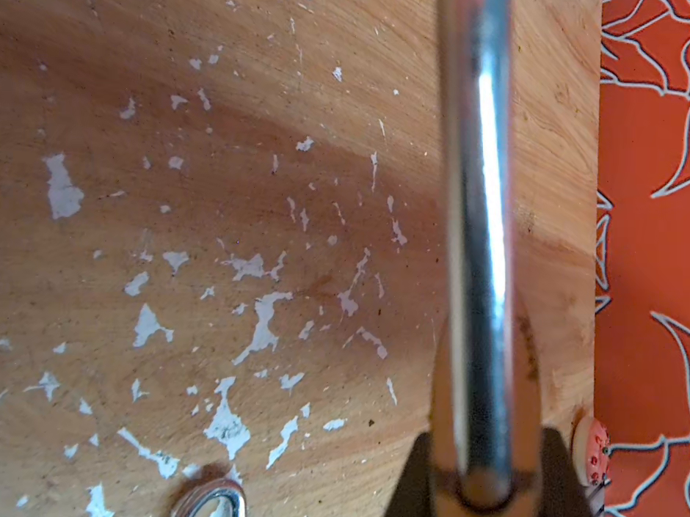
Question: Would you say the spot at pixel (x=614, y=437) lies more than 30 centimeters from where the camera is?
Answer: yes

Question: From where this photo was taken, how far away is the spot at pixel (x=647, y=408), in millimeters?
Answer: 652 millimeters

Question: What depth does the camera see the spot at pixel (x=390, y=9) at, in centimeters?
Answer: 29.9 centimeters

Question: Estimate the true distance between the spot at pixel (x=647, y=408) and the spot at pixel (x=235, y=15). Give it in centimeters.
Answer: 70.3 centimeters

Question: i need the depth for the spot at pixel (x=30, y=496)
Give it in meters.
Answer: 0.197 meters

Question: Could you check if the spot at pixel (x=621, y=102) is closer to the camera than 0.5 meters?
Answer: no

